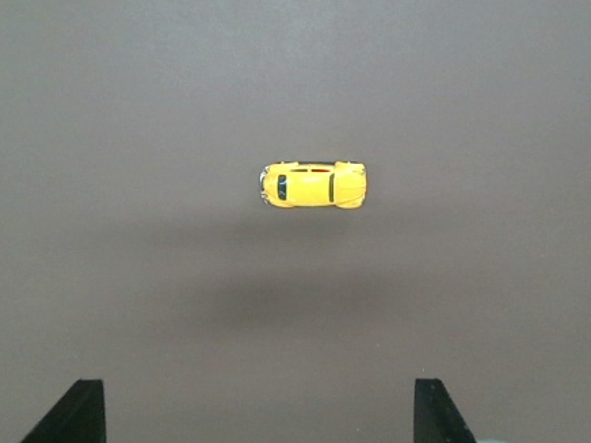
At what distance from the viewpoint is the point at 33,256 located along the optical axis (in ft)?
1.868

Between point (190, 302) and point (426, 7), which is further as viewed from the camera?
point (190, 302)

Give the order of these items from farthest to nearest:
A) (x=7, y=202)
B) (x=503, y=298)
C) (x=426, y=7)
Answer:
1. (x=503, y=298)
2. (x=7, y=202)
3. (x=426, y=7)

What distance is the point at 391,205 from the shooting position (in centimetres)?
56.5

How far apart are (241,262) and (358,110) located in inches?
8.07

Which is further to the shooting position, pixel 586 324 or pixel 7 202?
pixel 586 324

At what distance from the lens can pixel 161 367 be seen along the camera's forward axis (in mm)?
602

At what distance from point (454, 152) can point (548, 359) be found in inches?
10.50

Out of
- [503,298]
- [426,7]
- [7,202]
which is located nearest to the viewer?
[426,7]

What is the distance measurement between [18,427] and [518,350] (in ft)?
1.902

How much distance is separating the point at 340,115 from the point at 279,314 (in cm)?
22.8

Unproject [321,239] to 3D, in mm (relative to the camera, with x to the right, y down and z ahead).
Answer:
(29, 18, 572)

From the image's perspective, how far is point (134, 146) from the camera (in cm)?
54.5

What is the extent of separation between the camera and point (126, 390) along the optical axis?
607 mm

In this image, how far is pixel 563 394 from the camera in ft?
2.031

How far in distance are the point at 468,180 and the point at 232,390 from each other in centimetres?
35.2

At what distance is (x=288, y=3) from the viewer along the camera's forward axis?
0.515 metres

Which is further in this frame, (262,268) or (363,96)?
(262,268)

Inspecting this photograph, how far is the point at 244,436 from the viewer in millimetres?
623

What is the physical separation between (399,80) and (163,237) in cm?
30.0

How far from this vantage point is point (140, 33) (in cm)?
51.9

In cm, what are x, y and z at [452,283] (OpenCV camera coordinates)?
(17.3, 6.8, 58.6)

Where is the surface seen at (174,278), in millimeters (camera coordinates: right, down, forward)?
(-132, 62, 578)
